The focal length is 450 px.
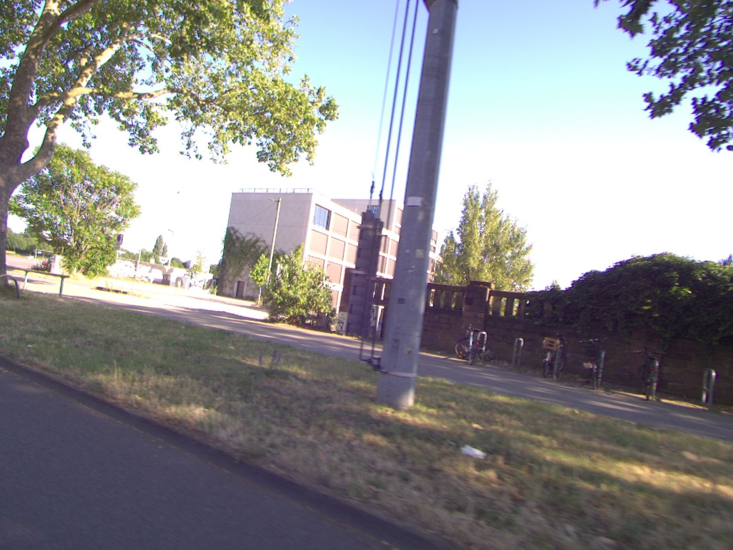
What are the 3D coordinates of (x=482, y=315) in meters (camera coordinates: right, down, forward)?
(3.69, 1.24, 14.62)

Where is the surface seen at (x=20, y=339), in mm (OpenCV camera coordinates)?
(-5235, 939, 6581)

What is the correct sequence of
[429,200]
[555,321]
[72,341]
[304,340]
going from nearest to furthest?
[429,200] < [72,341] < [304,340] < [555,321]

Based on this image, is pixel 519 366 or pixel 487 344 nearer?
pixel 519 366

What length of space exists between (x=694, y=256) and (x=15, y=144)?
19.2 meters

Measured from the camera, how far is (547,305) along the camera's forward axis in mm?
13976

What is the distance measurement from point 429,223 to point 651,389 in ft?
25.9

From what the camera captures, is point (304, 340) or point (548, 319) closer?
point (304, 340)

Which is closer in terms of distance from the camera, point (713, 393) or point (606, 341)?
point (713, 393)

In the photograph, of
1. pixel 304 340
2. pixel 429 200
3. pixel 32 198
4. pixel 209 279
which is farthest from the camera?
pixel 209 279

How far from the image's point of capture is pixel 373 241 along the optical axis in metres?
6.32

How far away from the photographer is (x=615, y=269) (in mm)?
13055

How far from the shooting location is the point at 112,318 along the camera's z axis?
10.9m

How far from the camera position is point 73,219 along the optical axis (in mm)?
32885

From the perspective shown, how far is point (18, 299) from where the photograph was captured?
1198cm

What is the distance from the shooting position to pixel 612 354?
12.9 metres

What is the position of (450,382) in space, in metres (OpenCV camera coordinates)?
(1.60, 1.98, 8.71)

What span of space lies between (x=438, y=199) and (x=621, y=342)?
9.28m

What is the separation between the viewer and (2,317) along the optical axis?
8495 mm

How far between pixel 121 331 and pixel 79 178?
2870cm

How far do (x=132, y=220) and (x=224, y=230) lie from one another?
30670 mm

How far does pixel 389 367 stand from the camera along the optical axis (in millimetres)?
6069

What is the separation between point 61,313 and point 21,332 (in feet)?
11.8
